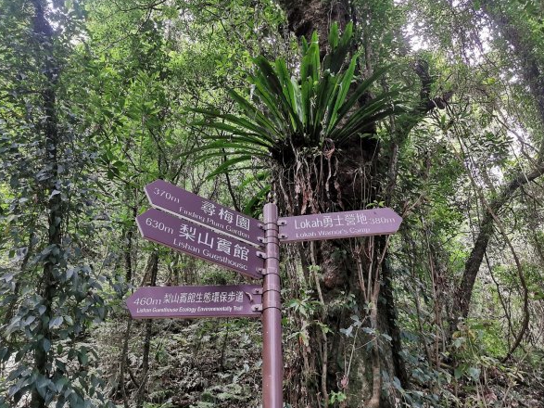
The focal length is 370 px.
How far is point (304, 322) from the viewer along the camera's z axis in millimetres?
1983

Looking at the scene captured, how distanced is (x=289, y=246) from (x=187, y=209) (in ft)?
3.23

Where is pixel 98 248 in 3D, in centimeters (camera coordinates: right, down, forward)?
(-144, 37, 307)

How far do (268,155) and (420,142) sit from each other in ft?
4.17

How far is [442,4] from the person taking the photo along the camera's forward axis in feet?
14.1

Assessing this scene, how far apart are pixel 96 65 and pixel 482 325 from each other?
3.13m

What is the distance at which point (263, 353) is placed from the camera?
1372 millimetres

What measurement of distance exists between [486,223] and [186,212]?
3646mm

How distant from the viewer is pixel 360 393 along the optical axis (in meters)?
2.00

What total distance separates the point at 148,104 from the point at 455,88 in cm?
266

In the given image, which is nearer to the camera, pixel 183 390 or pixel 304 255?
pixel 304 255

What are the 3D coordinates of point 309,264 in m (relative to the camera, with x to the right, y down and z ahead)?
(0.24, 0.39, 2.37)

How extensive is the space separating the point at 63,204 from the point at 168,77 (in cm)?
183

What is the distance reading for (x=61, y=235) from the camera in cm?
220

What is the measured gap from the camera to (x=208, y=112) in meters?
2.59

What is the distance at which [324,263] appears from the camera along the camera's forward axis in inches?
95.1

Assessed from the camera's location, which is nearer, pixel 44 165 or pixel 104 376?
pixel 44 165

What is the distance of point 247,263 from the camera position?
1.52m

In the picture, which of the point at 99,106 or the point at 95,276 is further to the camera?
the point at 99,106

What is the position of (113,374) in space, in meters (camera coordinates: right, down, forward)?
(-1.26, 1.35, 2.92)

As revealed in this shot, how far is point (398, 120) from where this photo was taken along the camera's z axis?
112 inches

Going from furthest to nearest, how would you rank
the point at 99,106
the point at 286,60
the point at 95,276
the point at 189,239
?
the point at 286,60 > the point at 99,106 > the point at 95,276 > the point at 189,239

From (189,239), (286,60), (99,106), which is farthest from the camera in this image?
(286,60)
